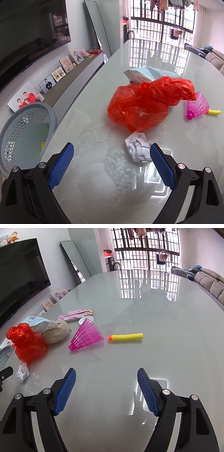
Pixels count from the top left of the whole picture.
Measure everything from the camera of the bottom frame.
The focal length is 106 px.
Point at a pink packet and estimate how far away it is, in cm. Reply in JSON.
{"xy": [73, 315], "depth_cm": 28.8}
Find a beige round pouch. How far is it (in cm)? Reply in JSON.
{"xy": [56, 333], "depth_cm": 21.4}
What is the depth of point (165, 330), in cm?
21.6
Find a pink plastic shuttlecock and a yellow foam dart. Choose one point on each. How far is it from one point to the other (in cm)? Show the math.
Pink plastic shuttlecock: pixel (87, 336), depth ≈ 20.2 cm
Yellow foam dart: pixel (127, 337), depth ≈ 20.6 cm
Gap in the image plane ≈ 7.7 cm
Depth gap = 20.6 - 20.2 = 0.4 cm
Total distance = √(gap in the image plane² + depth gap²) = √(7.7² + 0.4²) = 7.7 cm
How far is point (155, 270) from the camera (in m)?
2.662
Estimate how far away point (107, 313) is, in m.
0.295
